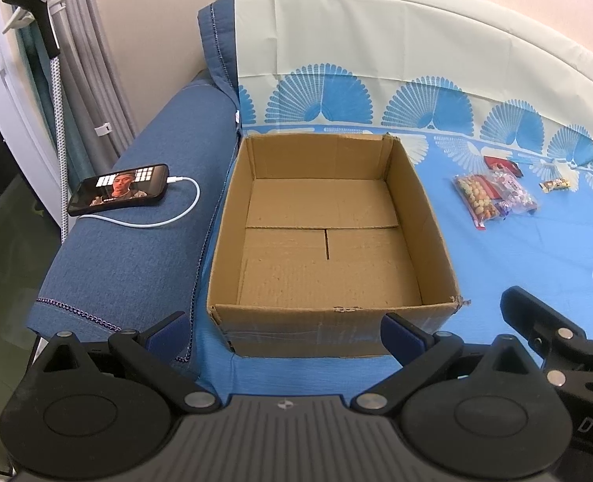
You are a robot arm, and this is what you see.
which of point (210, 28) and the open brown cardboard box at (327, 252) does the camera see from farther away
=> point (210, 28)
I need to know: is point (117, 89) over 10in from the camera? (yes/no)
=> Yes
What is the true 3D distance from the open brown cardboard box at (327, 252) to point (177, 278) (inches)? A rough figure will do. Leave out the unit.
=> 9
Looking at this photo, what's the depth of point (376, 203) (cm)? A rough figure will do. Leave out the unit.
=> 53
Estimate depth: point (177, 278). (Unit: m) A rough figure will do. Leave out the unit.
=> 0.36
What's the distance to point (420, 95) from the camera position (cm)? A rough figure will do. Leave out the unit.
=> 64
